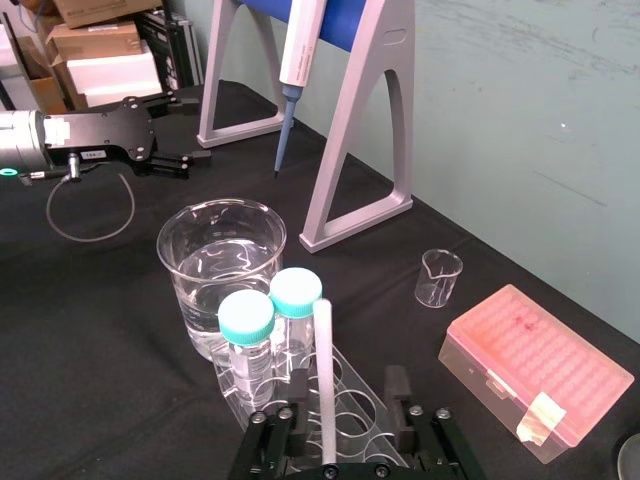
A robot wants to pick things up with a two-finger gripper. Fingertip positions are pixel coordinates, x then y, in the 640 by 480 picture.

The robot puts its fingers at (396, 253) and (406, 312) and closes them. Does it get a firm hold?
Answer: No

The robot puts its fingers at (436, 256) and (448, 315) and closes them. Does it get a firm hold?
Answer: Yes

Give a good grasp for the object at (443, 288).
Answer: [[406, 272], [464, 293]]

